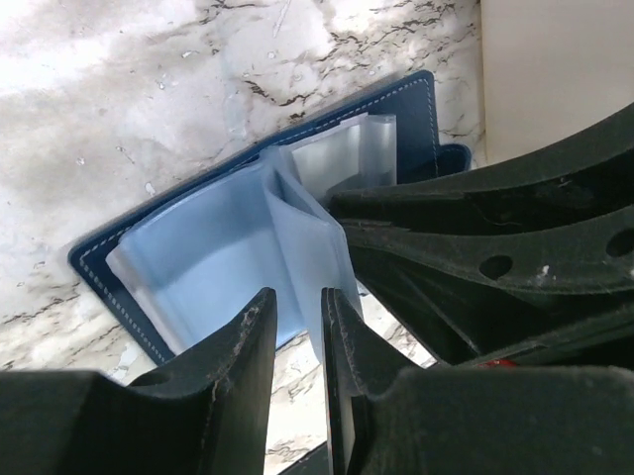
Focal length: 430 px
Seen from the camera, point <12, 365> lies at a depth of 15 centimeters.
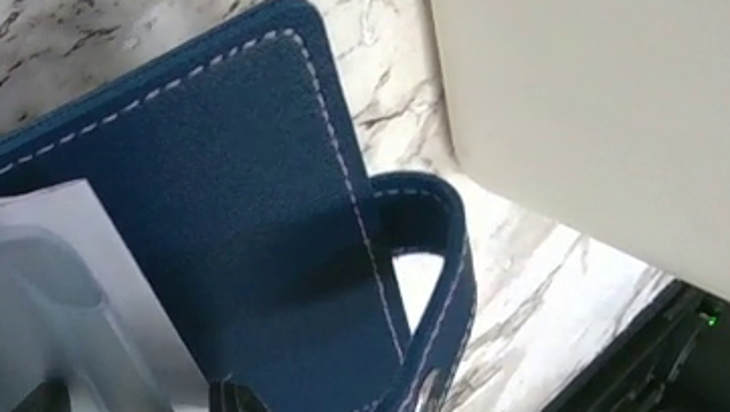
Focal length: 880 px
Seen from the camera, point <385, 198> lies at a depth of 14 centimeters.
